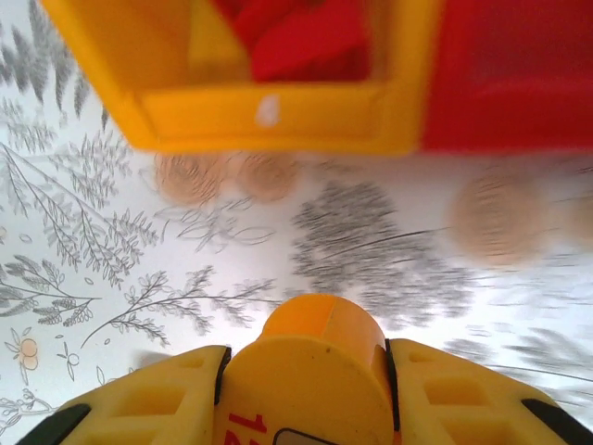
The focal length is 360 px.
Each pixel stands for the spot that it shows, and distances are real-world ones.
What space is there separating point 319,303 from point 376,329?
0.057 feet

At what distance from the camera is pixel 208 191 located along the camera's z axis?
183 mm

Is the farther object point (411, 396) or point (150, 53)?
point (150, 53)

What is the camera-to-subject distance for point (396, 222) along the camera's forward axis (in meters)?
0.166

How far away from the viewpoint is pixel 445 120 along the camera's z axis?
12.3cm

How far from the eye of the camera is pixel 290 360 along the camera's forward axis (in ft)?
0.251

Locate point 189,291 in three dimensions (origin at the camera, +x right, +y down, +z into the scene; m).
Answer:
(-0.056, 0.035, 0.184)

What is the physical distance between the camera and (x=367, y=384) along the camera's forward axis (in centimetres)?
7.3

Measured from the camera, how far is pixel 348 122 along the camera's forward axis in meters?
0.133

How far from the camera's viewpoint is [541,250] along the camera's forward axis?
0.506 feet

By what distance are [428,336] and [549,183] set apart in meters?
0.085

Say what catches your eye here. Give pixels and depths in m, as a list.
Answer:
- red bin [519, 83]: 0.114 m
- table [388, 242]: 0.166 m
- orange lego [320, 325]: 0.080 m
- yellow bin [269, 117]: 0.137 m

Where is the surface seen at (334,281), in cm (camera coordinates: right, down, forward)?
(1.6, 2.8, 17.1)

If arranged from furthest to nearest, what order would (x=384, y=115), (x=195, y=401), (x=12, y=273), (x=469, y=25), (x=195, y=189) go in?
(x=12, y=273), (x=195, y=189), (x=384, y=115), (x=469, y=25), (x=195, y=401)

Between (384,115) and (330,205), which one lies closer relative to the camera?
(384,115)

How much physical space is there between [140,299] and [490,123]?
179 mm

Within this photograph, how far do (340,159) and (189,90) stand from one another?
73 mm

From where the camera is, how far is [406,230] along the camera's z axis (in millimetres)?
165
